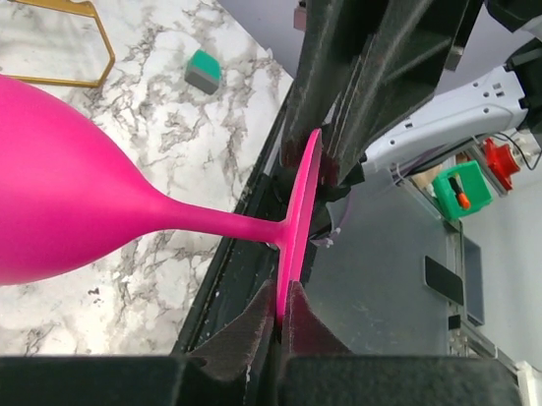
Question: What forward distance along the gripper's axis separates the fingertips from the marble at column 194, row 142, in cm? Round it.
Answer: 34 cm along the approach axis.

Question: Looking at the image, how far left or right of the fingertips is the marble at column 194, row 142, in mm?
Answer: Around 132 mm left.

